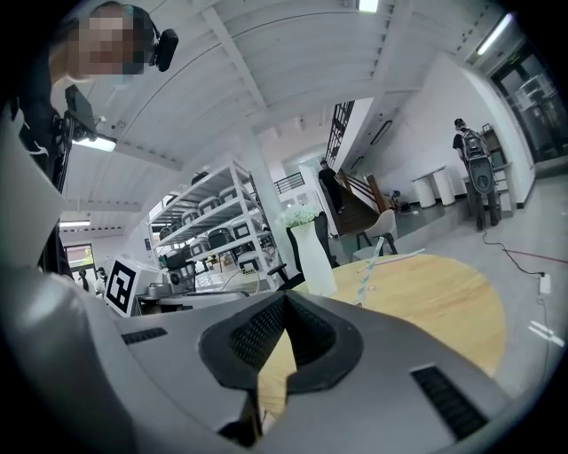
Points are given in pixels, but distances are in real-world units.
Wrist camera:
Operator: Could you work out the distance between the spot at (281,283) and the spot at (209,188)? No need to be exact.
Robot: 1.6 m.
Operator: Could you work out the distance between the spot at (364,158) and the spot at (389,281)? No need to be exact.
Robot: 6.1 m.
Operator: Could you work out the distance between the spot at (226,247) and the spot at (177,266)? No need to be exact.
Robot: 0.7 m.
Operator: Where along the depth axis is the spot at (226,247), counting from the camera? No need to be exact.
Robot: 1.4 m.
